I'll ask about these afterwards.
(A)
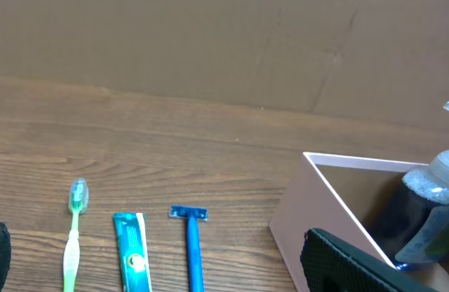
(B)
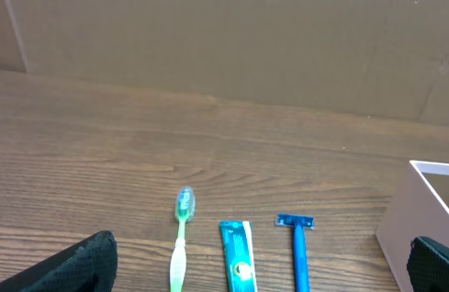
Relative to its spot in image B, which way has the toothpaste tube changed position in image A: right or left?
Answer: left
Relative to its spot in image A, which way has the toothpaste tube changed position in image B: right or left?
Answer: right
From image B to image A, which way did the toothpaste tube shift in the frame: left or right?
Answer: left
